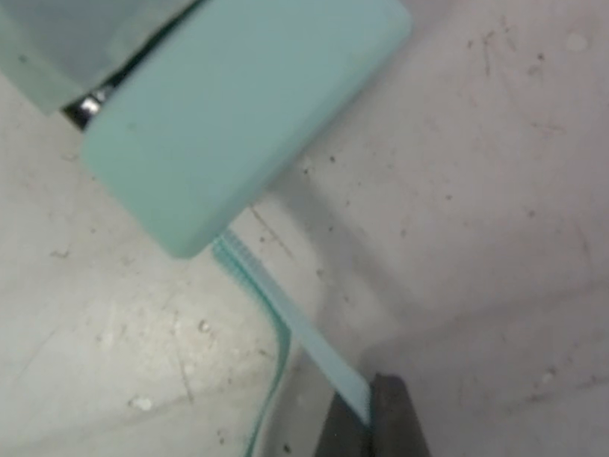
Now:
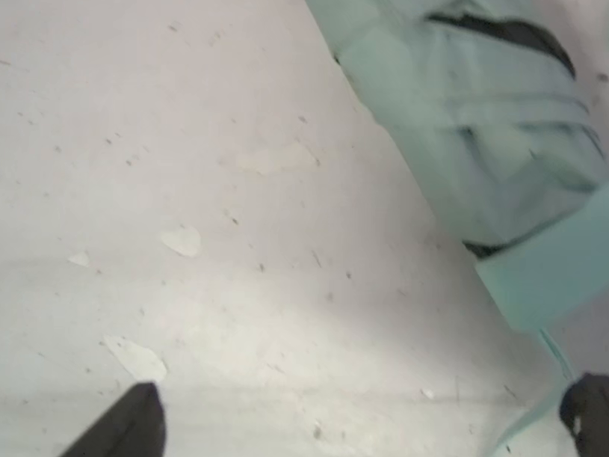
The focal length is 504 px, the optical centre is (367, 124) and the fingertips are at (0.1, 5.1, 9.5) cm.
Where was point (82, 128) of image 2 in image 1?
out of view
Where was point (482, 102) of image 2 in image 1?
out of view
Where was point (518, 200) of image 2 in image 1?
[129, 7]
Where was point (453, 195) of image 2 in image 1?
out of view
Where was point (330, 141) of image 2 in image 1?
out of view
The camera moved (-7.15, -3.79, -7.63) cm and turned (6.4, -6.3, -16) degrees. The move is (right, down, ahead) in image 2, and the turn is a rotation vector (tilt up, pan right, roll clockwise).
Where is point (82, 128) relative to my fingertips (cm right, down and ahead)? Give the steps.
Same point in image 1: out of view, so can't triangulate
Estimated depth ≈ 21.8 cm
Right of the camera = (x - centre x) * depth / focal length = (82 - 367) * 21.8 / 504 = -12.3 cm
Down from the camera = (y - centre y) * depth / focal length = (128 - 124) * 21.8 / 504 = 0.2 cm
From the fingertips = (right, down, depth) - fingertips = (-12.3, 0.2, 21.8) - (0.1, 5.1, 9.5) = (-12.4, -4.9, 12.3) cm
If I closed now, would that point be between the fingertips? no
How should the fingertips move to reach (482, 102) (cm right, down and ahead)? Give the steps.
Same point in image 1: out of view, so can't triangulate
Estimated depth ≈ 15.7 cm
Right of the camera = (x - centre x) * depth / focal length = (482 - 367) * 15.7 / 504 = 3.6 cm
Down from the camera = (y - centre y) * depth / focal length = (102 - 124) * 15.7 / 504 = -0.7 cm
From the fingertips = (right, down, depth) - fingertips = (3.6, -0.7, 15.7) - (0.1, 5.1, 9.5) = (3.5, -5.8, 6.2) cm
If I closed now, would that point be between the fingertips? no
